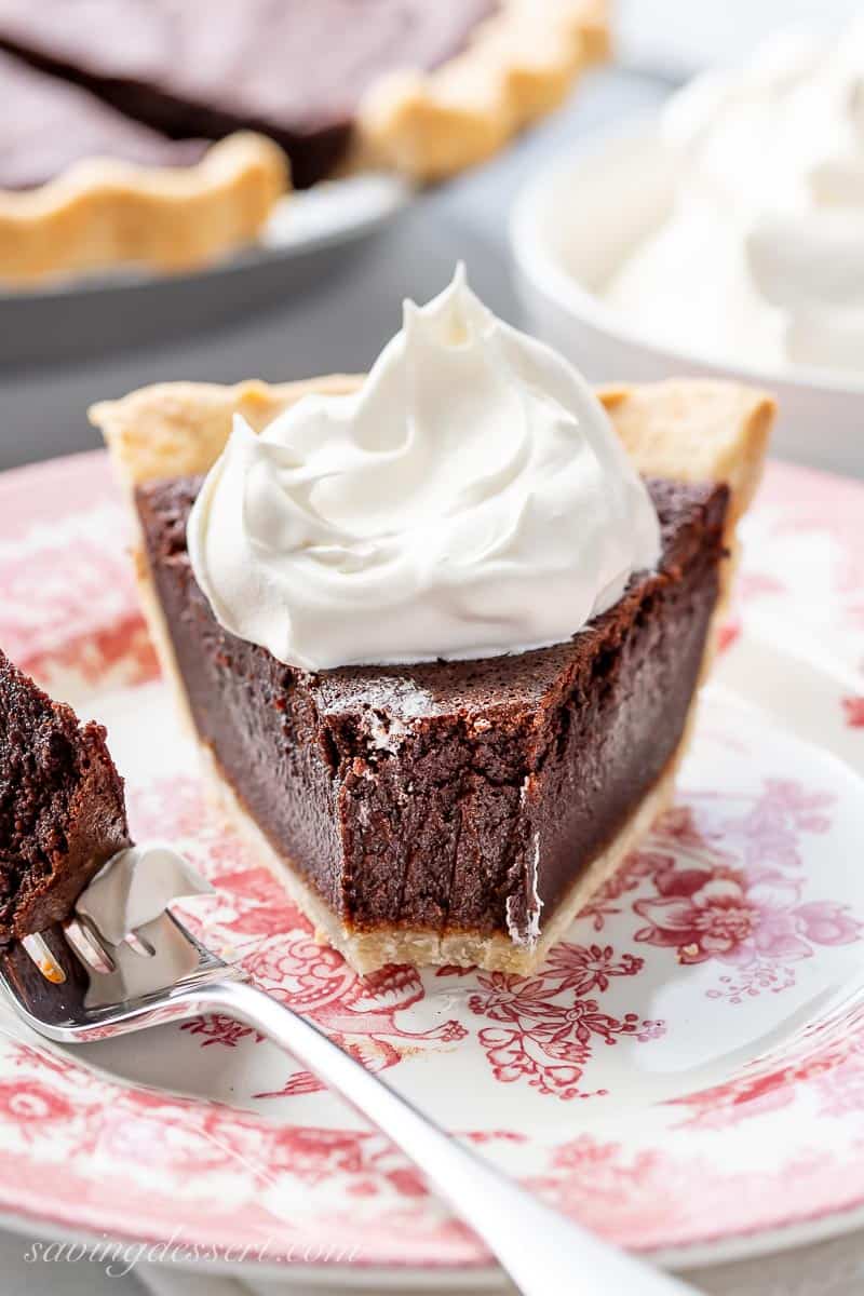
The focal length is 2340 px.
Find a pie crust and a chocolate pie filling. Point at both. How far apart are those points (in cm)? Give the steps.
Pie crust: at (650, 442), depth: about 40.4 cm
Chocolate pie filling: at (448, 738), depth: about 33.7 cm
Gap across the image: about 6.0 cm
Depth gap = 40.4 - 33.7 = 6.7 cm
Straight-line distance = sqrt(gap across the image^2 + depth gap^2) = sqrt(6.0^2 + 6.7^2) = 9.0 cm
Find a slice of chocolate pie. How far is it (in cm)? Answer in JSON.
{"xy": [441, 622], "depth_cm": 34.5}
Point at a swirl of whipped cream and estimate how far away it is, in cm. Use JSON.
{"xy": [426, 504], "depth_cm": 35.6}
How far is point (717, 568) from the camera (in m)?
0.403
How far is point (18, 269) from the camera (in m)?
0.486
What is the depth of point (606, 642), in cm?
35.9
